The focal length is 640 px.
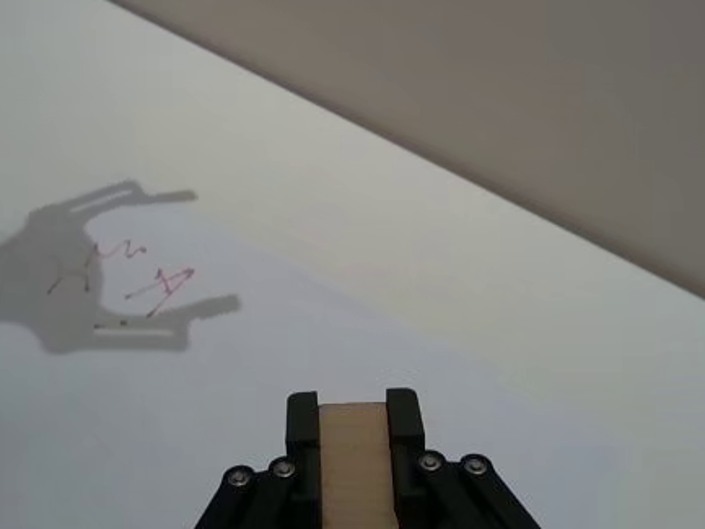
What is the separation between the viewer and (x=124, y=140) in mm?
373

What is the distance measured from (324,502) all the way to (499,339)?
0.179 m

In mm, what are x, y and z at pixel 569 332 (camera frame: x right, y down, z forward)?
(107, 34, 318)

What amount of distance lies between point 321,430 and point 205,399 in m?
0.116

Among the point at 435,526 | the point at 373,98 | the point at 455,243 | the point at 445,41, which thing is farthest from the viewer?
the point at 373,98

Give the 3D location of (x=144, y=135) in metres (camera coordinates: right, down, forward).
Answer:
(-0.125, -0.078, 0.380)

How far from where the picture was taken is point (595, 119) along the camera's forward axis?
1.203 feet

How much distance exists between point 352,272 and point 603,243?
17.3cm

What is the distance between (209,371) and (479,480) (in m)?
0.155

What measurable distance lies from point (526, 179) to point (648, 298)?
4.15 inches

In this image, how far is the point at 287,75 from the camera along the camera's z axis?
0.466 metres

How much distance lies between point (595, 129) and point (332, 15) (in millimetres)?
186

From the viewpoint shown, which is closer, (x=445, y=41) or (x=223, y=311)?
(x=223, y=311)

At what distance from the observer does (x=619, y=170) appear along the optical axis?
37.3 centimetres

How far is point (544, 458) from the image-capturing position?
0.875ft

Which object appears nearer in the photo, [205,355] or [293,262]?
[205,355]

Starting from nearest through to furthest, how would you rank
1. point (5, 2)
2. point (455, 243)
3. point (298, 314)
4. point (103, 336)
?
point (103, 336), point (298, 314), point (455, 243), point (5, 2)

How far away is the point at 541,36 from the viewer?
362 millimetres

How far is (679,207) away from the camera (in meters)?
0.365

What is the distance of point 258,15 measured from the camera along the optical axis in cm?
45.8

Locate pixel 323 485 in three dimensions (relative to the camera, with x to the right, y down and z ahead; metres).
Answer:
(-0.007, 0.051, 0.148)

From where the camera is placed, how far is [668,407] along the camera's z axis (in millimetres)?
295

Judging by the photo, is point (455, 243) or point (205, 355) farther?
point (455, 243)
